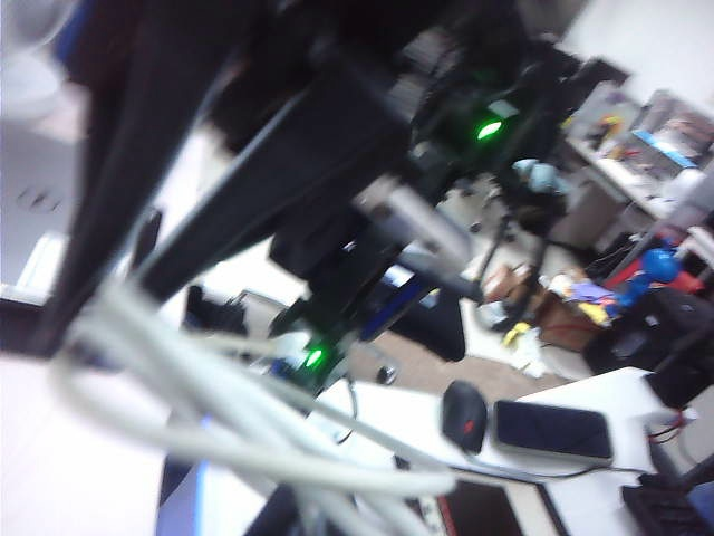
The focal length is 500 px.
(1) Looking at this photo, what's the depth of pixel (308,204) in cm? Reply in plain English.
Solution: Around 14 cm.
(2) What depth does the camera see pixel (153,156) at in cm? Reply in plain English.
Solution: Looks like 9 cm.
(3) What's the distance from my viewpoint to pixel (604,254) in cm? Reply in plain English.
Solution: 342 cm, roughly.
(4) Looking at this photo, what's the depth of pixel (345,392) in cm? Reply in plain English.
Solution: Looks like 64 cm.
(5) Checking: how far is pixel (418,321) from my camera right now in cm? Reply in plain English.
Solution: The camera is 135 cm from pixel (418,321).
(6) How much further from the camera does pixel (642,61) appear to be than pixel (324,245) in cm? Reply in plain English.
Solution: Roughly 225 cm farther from the camera.
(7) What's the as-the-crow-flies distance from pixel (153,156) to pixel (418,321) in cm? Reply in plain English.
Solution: Straight line: 128 cm.
